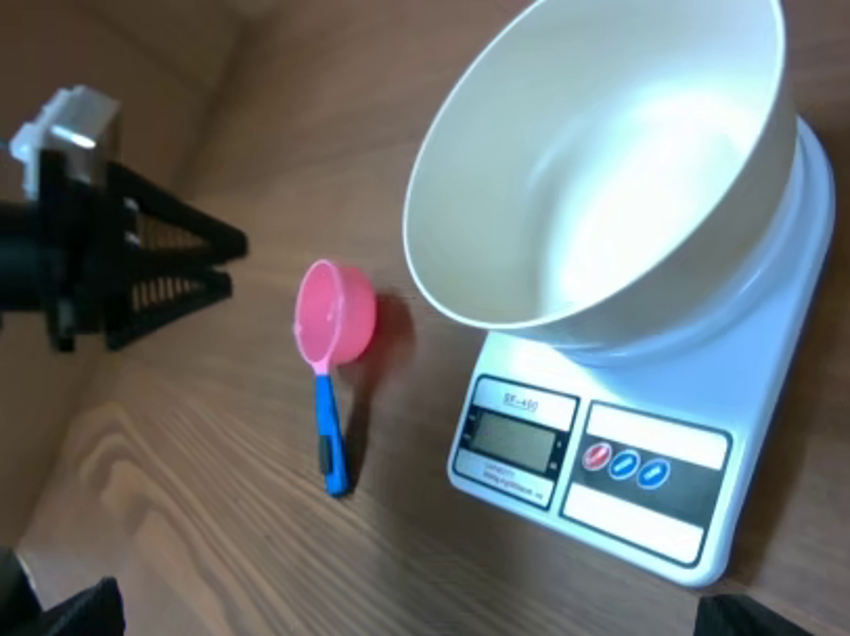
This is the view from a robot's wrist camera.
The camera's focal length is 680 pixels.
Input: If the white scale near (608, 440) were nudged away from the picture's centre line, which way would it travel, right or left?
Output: right
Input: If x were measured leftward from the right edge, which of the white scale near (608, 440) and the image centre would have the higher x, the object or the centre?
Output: the centre
